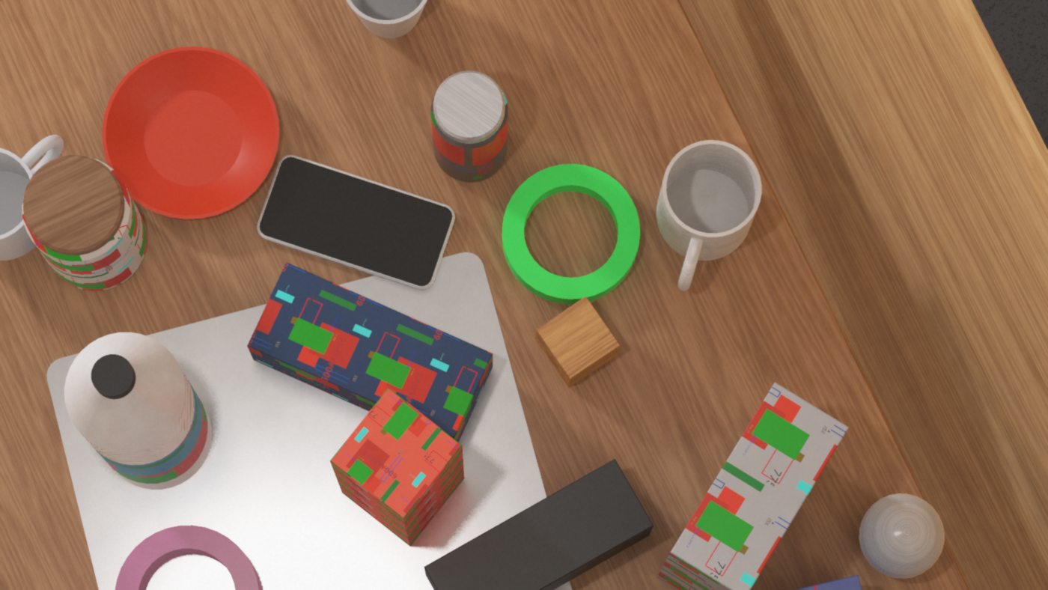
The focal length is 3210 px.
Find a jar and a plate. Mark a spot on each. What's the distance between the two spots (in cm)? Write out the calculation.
Jar: pixel (469, 126), depth ≈ 247.0 cm
Plate: pixel (191, 132), depth ≈ 261.5 cm
Offset in the image plane ≈ 22.9 cm
Depth offset = 261.5 − 247.0 = 14.5 cm
Straight-line distance = √(offset in the image plane² + depth offset²) = √(22.9² + 14.5²) = 27.1 cm
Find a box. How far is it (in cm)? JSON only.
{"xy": [399, 466], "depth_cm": 236.8}
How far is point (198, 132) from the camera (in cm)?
261.5
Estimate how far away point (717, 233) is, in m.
2.509
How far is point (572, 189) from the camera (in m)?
2.607
